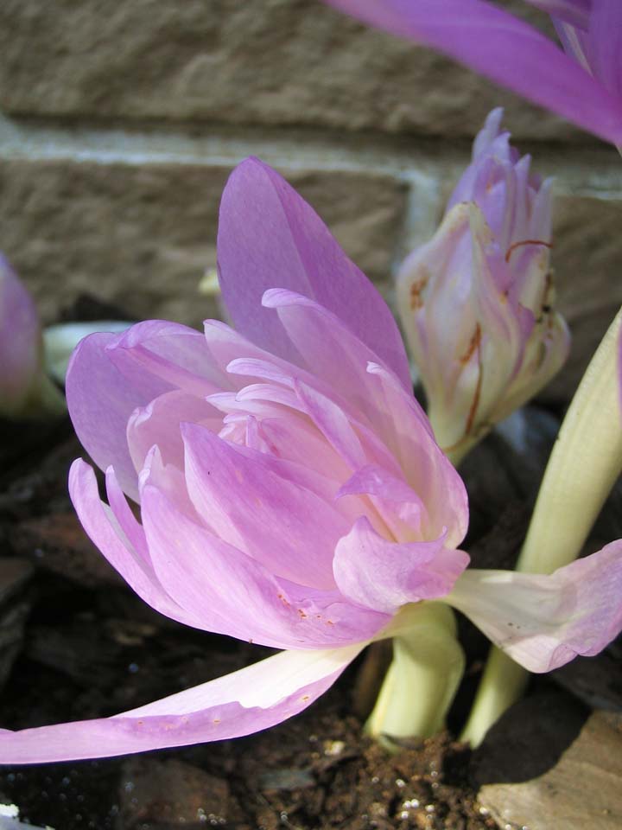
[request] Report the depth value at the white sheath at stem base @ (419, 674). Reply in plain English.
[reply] About 25.9 cm.
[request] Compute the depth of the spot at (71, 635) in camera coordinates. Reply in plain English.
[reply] Its depth is about 31.7 cm.
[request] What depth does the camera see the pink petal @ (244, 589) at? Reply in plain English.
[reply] The pink petal @ (244, 589) sits about 21.5 cm away.
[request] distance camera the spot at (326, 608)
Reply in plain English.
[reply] The camera is 21.8 cm from the spot at (326, 608).
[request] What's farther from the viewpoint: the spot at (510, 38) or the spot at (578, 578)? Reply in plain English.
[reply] the spot at (578, 578)
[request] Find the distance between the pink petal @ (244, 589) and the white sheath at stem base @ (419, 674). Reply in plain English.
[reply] ~5.9 cm
